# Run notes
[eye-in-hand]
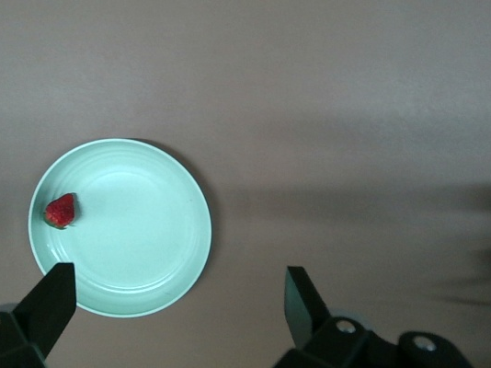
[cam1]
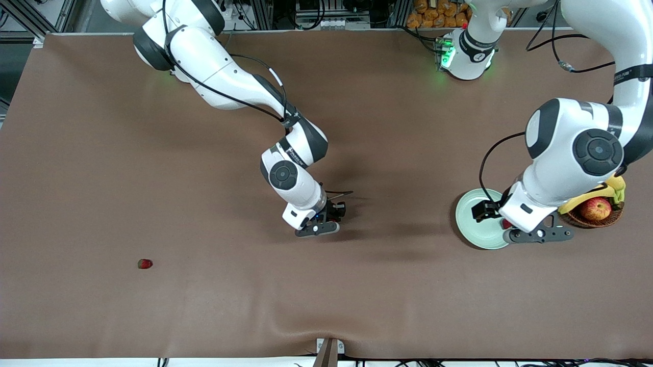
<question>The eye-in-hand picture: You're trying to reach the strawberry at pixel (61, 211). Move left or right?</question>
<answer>left</answer>
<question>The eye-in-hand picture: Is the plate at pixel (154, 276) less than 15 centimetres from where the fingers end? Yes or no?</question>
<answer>No.</answer>
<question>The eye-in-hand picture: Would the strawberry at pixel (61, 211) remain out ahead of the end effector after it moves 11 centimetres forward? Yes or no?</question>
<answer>Yes.</answer>
